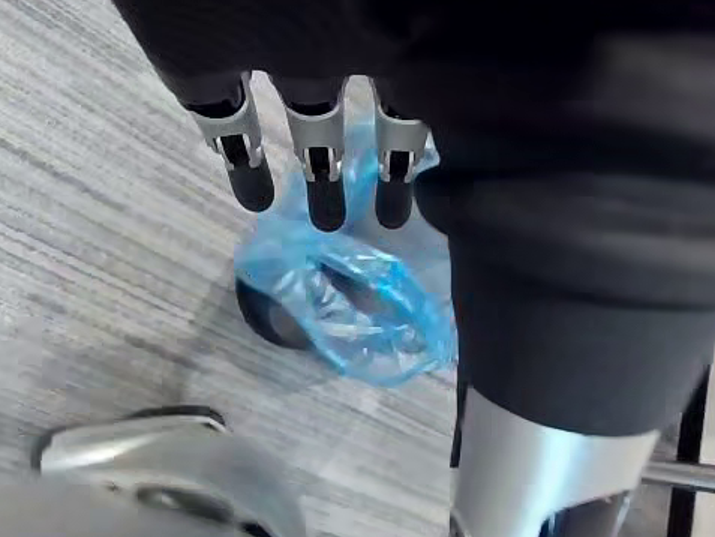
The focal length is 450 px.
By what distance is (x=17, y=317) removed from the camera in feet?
1.652

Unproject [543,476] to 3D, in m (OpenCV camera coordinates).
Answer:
(0.028, 0.031, 0.064)

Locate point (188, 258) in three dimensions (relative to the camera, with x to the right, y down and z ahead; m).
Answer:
(-0.197, -0.011, 0.568)

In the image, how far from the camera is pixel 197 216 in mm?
577

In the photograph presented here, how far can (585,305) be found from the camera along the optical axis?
5.1 cm

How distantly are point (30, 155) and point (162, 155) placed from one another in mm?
121

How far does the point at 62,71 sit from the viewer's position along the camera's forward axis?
0.541 meters

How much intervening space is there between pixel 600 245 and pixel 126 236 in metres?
0.572

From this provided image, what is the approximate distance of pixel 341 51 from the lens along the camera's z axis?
0.250 feet

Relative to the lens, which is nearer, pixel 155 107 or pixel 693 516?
pixel 155 107

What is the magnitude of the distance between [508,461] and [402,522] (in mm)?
665

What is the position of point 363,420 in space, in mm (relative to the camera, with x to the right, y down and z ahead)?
(10, 214, 636)

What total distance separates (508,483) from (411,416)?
0.631m

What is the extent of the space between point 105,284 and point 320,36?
532mm

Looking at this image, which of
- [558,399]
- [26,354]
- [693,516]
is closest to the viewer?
[558,399]

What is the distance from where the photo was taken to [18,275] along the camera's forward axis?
20.00 inches

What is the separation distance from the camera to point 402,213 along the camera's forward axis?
7.27 inches

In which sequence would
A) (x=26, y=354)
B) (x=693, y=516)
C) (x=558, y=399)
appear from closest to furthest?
(x=558, y=399) < (x=26, y=354) < (x=693, y=516)

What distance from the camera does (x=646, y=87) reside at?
42 mm

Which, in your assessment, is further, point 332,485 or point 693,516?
point 693,516

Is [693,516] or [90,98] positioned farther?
[693,516]

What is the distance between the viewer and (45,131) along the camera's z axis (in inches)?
20.83

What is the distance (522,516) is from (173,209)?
0.562 meters
